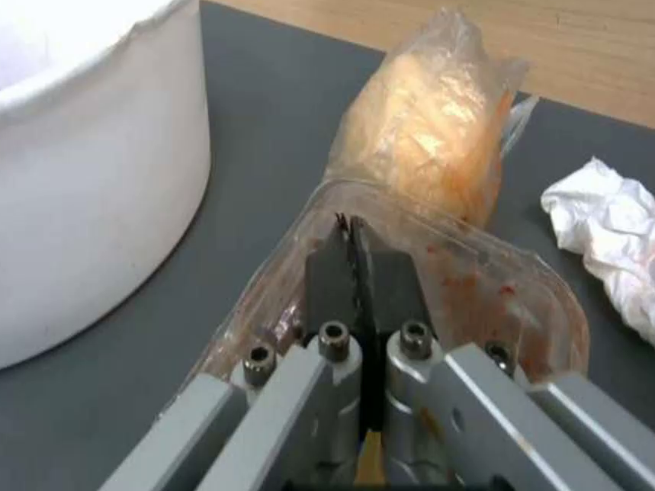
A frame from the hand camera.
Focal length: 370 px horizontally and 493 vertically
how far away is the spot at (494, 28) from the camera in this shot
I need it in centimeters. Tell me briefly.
Approximately 33 cm.

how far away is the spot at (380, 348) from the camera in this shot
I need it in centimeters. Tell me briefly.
Approximately 10 cm.

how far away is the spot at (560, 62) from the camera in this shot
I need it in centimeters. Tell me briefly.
Approximately 30 cm.

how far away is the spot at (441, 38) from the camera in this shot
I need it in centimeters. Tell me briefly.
Approximately 17 cm.

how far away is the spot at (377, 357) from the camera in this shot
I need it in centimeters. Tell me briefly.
Approximately 10 cm.

